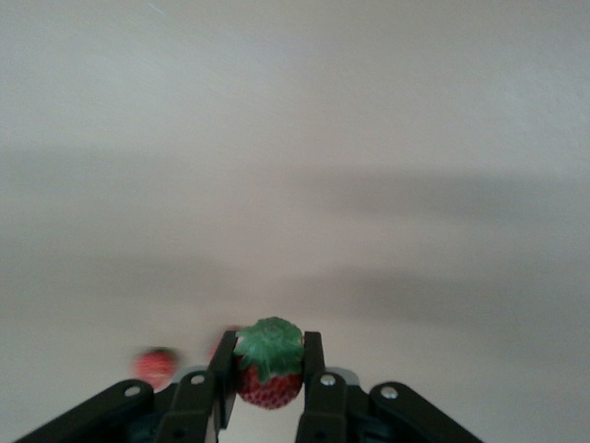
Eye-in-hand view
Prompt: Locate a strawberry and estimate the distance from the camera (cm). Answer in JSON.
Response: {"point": [269, 371], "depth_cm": 12}

